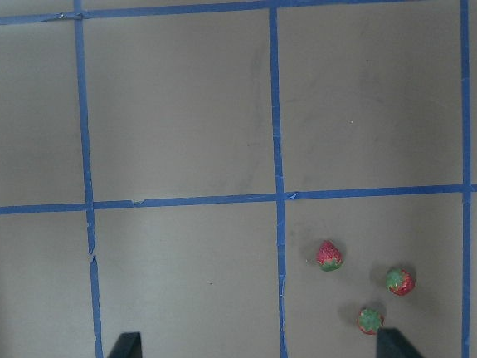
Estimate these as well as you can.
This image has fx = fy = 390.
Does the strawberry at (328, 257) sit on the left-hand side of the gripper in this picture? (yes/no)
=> no
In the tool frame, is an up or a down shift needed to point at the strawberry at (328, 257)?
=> down
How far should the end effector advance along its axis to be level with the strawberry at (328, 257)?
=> 0.306 m
